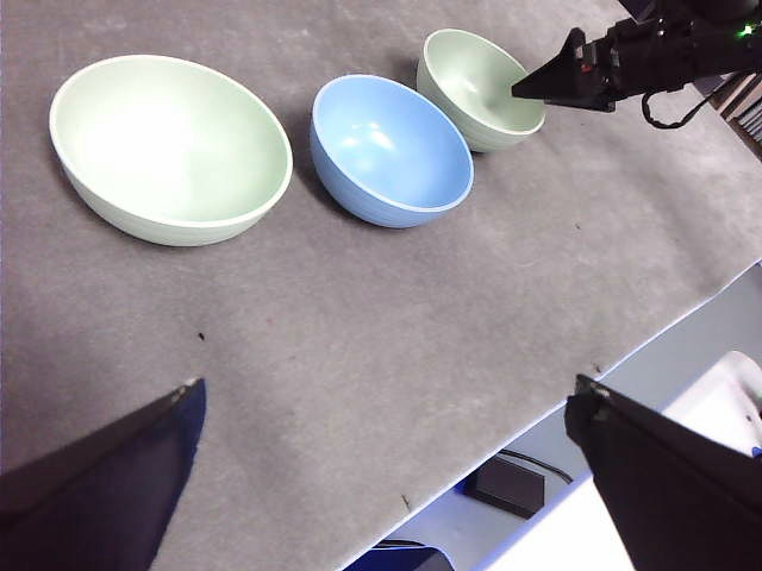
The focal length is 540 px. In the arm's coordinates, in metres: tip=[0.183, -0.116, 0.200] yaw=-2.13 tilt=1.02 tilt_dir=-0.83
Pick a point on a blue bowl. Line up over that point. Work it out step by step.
Blue bowl: at (389, 155)
Spot straight below the gripper: (242, 539)
Error right in the picture: about 0.079 m
Error up in the picture: about 0.311 m
Picture right, in the arm's axes = (cos(yaw), sin(yaw)) = (cos(-2.13), sin(-2.13)) = (-0.531, -0.848)
Picture up, in the arm's axes = (-sin(yaw), cos(yaw)) = (0.848, -0.531)
Move = error right * picture right + error up * picture up = 0.079 * (-0.531, -0.848) + 0.311 * (0.848, -0.531) = (0.222, -0.232) m
Target = tip + move = (0.183, -0.116) + (0.222, -0.232) = (0.405, -0.348) m
Distance to move = sqrt(0.222^2 + (-0.232)^2) = 0.321 m
Lined up before moving (within 0.02 m)? 0.321 >= 0.02, so no
